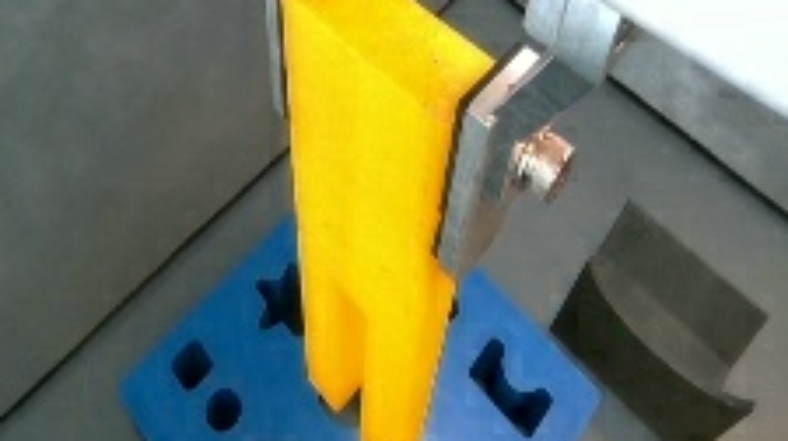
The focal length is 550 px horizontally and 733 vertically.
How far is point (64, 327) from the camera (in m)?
0.403
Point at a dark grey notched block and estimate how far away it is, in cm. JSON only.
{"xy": [667, 330], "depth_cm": 43.5}
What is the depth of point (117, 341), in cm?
41.8
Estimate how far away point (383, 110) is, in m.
0.123
